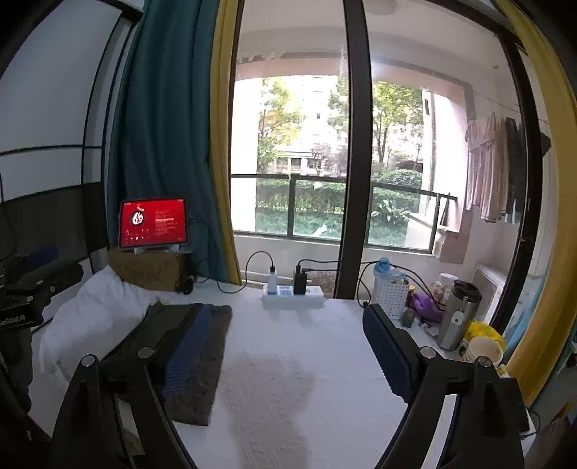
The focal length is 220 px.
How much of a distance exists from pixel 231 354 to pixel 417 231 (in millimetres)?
2239

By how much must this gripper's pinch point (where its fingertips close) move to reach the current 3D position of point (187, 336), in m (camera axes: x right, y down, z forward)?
(-0.044, 0.002, -0.047)

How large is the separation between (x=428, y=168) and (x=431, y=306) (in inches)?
71.32

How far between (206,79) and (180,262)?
1.869 ft

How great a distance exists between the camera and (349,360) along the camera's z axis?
0.426 metres

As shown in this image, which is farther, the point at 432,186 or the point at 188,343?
the point at 432,186

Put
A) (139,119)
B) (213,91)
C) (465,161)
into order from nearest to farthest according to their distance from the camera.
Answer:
(213,91) → (139,119) → (465,161)

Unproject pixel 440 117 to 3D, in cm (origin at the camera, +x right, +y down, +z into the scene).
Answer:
(148.9, -125.3, 149.6)

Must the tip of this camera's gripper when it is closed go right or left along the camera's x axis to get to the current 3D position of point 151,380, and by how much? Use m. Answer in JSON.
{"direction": "left", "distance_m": 0.049}

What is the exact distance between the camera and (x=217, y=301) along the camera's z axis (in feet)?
2.083

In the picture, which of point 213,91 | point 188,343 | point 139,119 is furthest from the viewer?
point 139,119

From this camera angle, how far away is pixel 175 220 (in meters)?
0.673

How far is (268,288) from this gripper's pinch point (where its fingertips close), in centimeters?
55.5

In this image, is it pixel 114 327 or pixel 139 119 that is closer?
pixel 114 327

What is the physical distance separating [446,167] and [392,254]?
3.575 feet

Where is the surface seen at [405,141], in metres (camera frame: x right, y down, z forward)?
(1.118, -0.984, 1.707)

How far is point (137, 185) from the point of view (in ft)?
2.275

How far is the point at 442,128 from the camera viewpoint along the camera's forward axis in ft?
5.001

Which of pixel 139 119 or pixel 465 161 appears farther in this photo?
pixel 465 161

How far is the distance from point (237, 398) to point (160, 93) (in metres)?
0.913

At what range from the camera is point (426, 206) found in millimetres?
1953

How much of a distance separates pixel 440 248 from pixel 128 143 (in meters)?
2.543

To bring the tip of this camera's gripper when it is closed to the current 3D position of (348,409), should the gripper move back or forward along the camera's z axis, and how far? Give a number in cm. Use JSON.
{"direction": "forward", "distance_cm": 17.1}

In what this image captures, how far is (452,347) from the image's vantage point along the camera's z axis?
385mm

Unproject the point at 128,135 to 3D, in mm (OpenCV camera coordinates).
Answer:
(-587, -407, 587)

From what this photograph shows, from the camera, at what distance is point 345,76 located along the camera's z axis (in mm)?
626

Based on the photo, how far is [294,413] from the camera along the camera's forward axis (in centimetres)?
29.5
